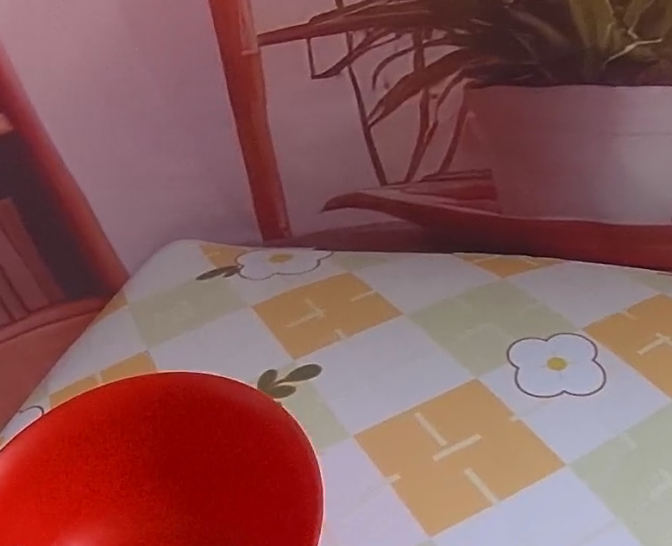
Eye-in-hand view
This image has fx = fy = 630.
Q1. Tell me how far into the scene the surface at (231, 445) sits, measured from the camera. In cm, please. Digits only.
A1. 17.1

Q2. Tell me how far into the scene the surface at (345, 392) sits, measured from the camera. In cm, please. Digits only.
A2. 25.9

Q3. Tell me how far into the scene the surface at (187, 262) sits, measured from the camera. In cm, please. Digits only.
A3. 39.0

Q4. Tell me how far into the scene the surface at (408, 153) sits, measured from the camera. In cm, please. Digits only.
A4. 38.2

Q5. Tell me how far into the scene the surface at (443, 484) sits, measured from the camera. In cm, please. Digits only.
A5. 21.1

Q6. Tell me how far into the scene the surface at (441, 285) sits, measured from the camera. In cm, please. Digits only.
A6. 31.3

